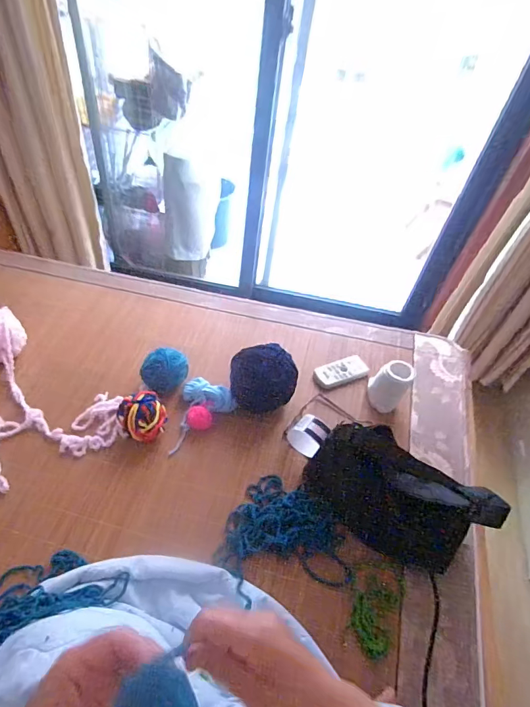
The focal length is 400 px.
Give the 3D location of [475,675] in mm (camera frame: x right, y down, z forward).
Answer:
(311, 484, 548)

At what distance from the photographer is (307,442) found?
0.792 metres

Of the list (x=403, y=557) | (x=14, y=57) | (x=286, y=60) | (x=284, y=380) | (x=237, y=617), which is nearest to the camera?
(x=237, y=617)

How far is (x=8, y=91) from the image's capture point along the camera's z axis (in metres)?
1.271

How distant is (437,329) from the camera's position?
5.031ft

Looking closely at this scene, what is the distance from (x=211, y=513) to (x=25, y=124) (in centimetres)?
134.5

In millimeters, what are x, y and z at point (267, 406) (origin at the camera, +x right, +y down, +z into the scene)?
(-2, 127, 844)

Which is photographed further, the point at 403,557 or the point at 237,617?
the point at 403,557

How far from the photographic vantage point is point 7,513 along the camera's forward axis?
62.2 centimetres

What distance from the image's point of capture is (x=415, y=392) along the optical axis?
935 millimetres

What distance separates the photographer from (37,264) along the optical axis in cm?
114.3

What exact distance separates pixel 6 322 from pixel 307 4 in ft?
3.930

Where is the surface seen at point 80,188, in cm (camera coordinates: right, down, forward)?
(-67.0, -55.2, 147.7)

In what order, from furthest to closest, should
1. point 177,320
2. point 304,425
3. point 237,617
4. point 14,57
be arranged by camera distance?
point 14,57, point 177,320, point 304,425, point 237,617

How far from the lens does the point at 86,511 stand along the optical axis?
25.27 inches

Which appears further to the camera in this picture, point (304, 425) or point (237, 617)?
point (304, 425)

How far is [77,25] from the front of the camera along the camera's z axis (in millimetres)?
1508

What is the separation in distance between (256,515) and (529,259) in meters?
1.070

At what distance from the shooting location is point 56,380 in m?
0.870

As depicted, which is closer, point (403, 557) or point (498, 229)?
point (403, 557)

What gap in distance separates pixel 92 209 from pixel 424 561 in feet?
5.108

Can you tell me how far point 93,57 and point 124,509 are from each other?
1.612 m

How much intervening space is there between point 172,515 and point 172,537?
1.66 inches
